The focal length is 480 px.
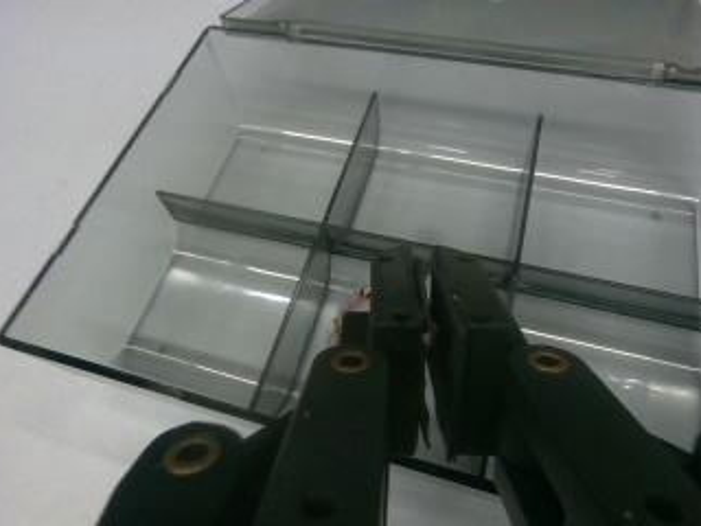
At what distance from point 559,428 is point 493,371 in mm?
18

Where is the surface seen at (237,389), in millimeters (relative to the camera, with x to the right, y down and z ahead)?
(-36, 40, 153)

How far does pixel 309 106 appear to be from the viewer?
191 mm

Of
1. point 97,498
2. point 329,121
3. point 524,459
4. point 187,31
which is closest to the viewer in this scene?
point 524,459

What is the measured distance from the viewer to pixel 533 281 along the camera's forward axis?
0.141 meters

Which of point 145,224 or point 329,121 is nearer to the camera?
point 145,224

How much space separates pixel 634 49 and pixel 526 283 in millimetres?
133

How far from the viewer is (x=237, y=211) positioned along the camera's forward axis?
15.7cm

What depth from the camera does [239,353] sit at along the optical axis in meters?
0.158

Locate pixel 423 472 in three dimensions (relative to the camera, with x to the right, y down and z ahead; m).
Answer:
(0.012, 0.035, 0.079)

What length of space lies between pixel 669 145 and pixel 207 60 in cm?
16.3

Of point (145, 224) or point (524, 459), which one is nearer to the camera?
point (524, 459)

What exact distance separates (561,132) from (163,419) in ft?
0.536

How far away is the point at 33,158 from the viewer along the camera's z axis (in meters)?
0.214

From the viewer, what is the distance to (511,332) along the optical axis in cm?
7.3

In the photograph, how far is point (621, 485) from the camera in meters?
0.048

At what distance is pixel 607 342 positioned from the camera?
14.1 cm

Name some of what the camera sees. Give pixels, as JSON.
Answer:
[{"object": "clear divided box", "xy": [239, 174]}]
